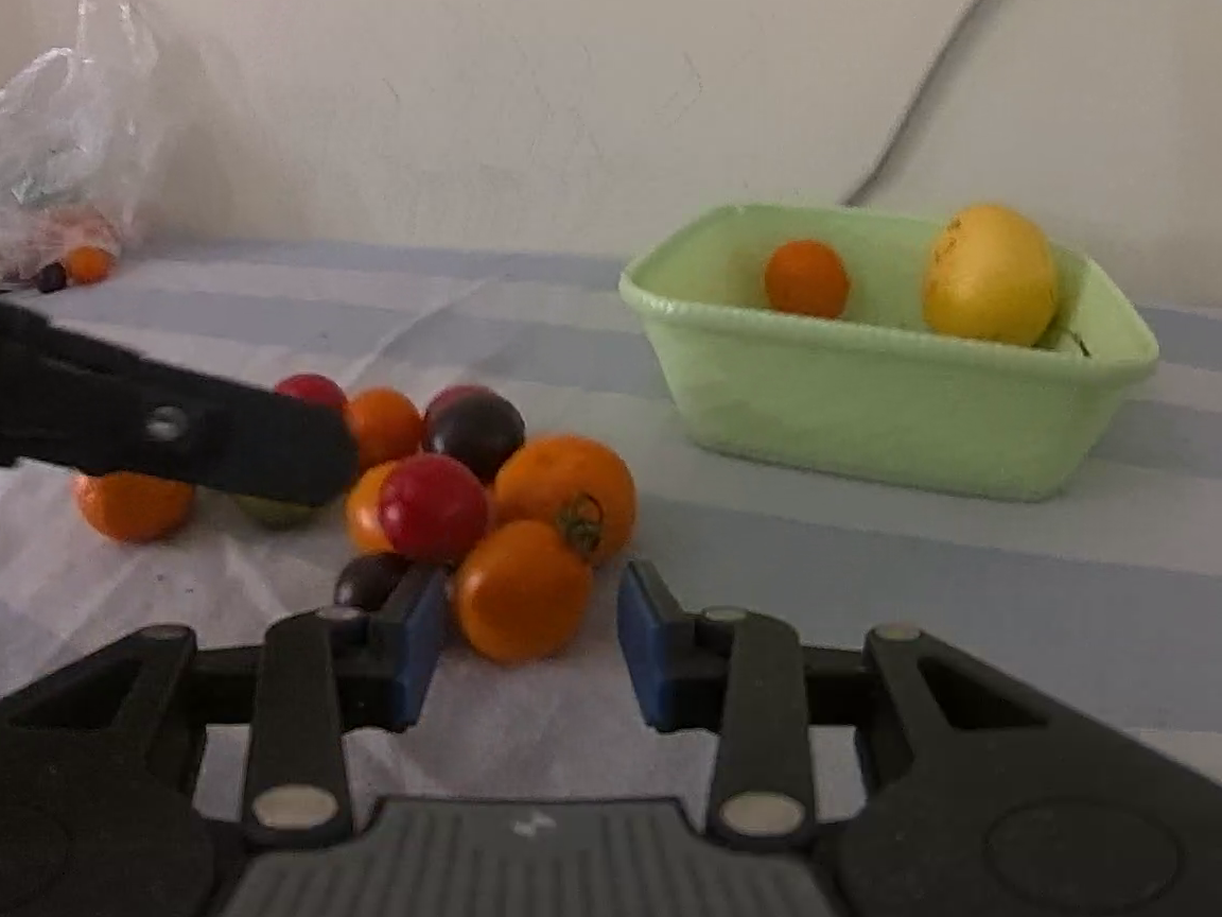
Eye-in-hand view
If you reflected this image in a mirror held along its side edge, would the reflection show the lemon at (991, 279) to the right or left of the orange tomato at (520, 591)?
left

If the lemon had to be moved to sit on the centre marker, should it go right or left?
left

